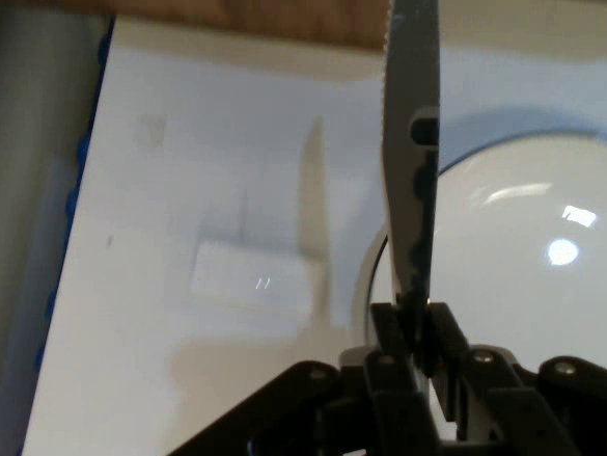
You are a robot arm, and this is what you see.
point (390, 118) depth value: 16 cm
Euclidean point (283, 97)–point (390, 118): 22 cm
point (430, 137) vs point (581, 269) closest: point (430, 137)
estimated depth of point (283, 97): 37 cm
